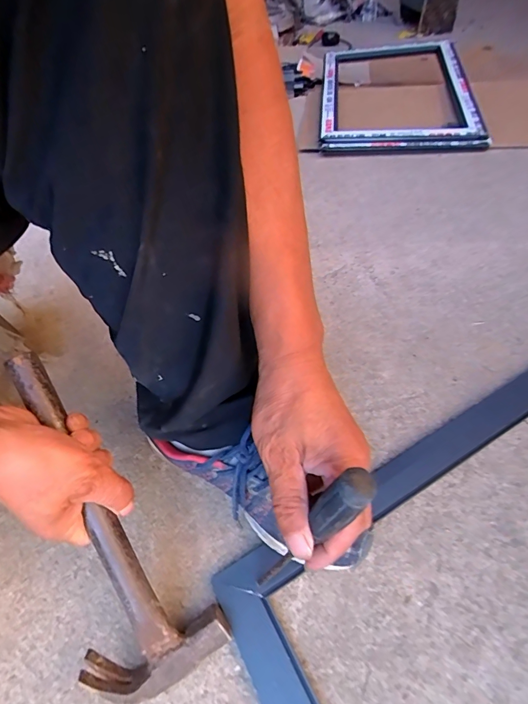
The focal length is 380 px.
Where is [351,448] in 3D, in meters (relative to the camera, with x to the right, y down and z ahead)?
(0.059, 0.064, 0.256)

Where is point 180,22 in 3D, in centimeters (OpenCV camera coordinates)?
(-3.2, -12.5, 14.5)

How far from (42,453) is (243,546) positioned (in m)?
0.23

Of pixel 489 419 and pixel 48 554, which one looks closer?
pixel 48 554

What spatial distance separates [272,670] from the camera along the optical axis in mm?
328

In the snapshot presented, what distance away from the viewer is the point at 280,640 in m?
0.34

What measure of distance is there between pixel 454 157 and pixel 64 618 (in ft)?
3.14

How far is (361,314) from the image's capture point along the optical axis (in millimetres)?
569

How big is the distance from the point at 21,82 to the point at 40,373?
23.6cm

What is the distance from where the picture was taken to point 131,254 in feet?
0.68

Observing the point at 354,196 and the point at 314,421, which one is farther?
the point at 354,196

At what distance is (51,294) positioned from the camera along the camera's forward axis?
0.66 m

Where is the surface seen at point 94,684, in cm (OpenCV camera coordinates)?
(-13.6, 26.6, 30.6)

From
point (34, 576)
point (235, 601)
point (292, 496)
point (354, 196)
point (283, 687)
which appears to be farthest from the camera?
point (354, 196)

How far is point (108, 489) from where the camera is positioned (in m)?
0.31

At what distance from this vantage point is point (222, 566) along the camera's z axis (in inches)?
15.25

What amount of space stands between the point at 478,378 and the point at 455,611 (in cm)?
26.9

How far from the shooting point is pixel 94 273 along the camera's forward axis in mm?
218

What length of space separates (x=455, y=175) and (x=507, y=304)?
291 millimetres

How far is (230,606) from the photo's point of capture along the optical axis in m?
0.36

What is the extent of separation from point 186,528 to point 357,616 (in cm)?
18.9

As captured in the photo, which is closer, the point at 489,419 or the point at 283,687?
the point at 283,687

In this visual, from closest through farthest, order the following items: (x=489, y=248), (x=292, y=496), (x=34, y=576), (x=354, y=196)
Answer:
(x=292, y=496) → (x=34, y=576) → (x=489, y=248) → (x=354, y=196)
